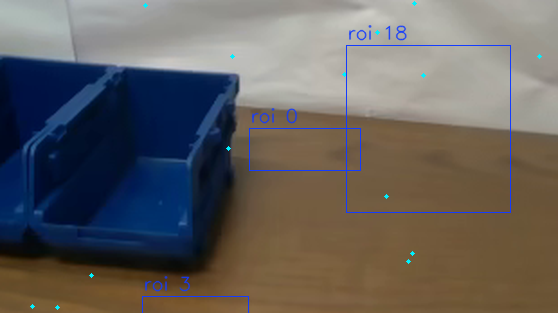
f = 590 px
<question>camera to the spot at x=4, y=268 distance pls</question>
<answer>387mm.</answer>
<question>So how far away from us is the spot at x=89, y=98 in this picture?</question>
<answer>425mm.</answer>
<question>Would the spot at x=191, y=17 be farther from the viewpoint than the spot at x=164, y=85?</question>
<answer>Yes.</answer>
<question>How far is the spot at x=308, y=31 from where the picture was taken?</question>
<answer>584mm.</answer>
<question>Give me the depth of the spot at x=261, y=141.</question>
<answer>562mm.</answer>
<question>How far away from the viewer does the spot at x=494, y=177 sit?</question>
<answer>516mm.</answer>
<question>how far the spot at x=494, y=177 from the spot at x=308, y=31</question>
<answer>226mm.</answer>
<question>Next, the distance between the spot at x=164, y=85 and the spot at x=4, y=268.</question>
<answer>183mm.</answer>
